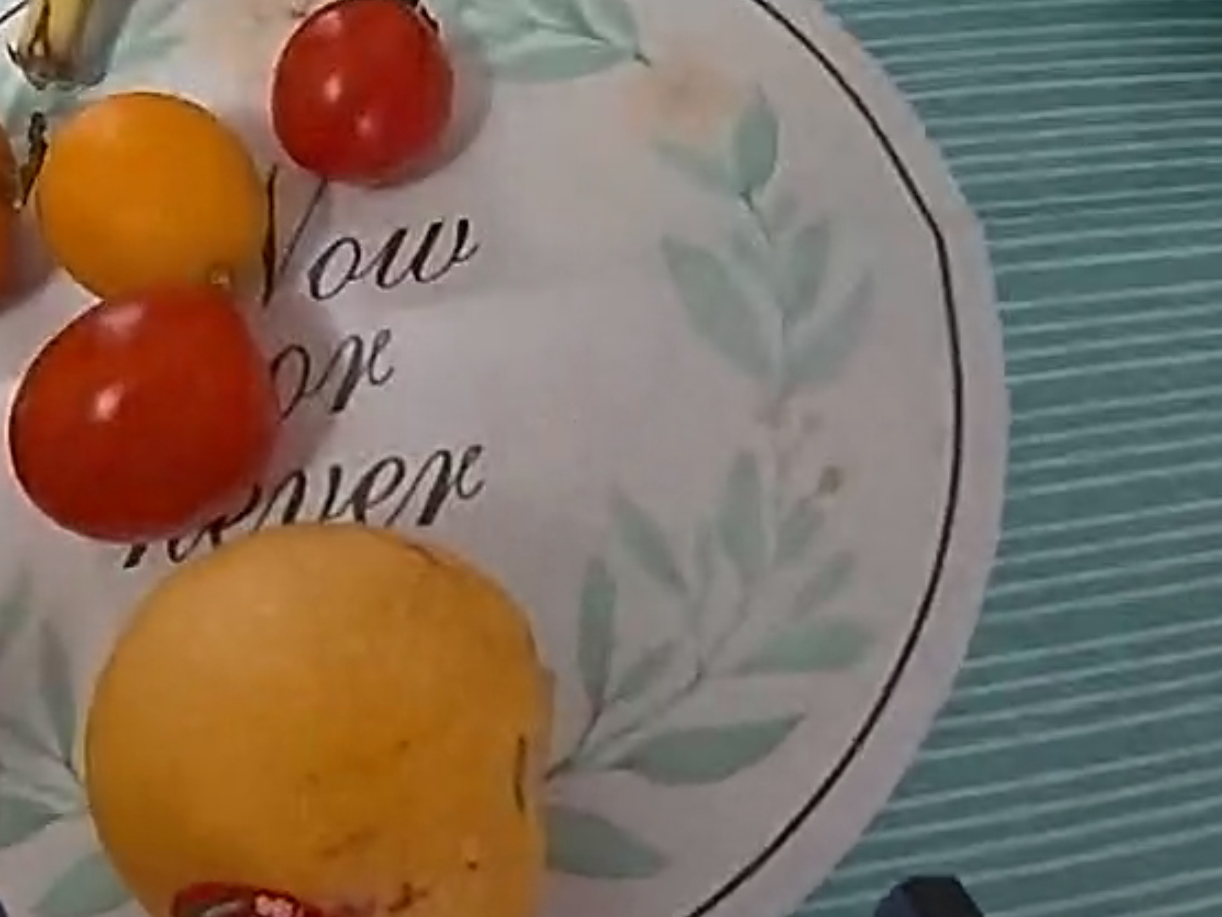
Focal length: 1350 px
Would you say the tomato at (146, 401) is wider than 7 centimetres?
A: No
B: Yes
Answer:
A
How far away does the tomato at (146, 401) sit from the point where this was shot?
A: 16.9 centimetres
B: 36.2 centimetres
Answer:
A
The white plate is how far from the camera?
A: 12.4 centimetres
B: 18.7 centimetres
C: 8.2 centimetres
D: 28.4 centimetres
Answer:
B
